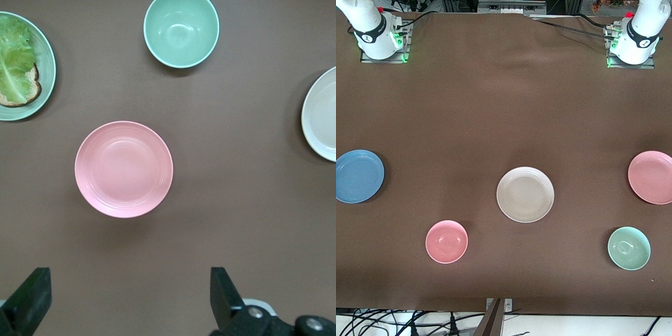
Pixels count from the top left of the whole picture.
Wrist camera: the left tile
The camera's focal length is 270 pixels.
Input: how about pixel x=137, y=298, is it farther than 100cm from the camera
Output: No.
Input: please estimate depth for pixel x=255, y=120
Give it in cm.
Output: 56.9
Input: what depth is the pink plate located at x=124, y=169 at
Give it in cm.
Output: 56.0
Input: Distance of pixel x=260, y=140 from the lens? Give it in cm.
Output: 57.6
Input: Find the distance between pixel x=191, y=245 and the camera. Give it in cm.
Output: 59.8
Input: Give me the direct distance from pixel x=178, y=124 to the pink plate located at x=124, y=169. Give it in cm.
Output: 14.5
